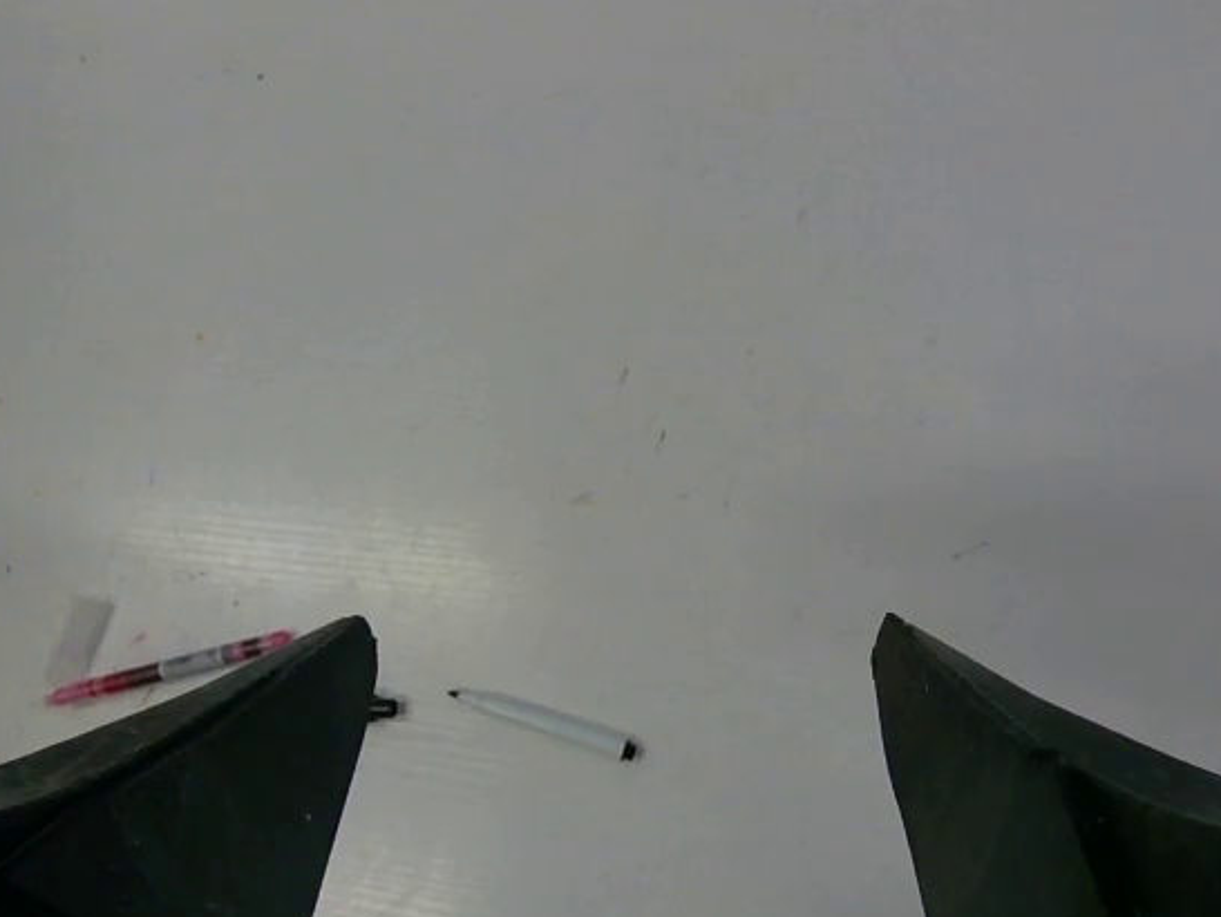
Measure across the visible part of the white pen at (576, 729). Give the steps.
Actual size ≈ 8.6 cm
Endpoints: (460, 689), (640, 752)
Size in pixels = sqrt((640 - 460)^2 + (752 - 689)^2) = 191 px
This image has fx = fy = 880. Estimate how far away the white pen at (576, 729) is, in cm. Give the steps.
Distance from the camera = focal length * actual size / size in pixels = 880 * 8.6 / 191 = 39.6 cm
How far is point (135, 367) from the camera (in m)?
0.437
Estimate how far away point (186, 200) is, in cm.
45.3
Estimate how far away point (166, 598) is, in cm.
41.4
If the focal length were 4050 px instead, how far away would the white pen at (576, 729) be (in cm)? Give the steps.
Distance from the camera = focal length * actual size / size in pixels = 4050 * 8.6 / 191 = 182.4 cm
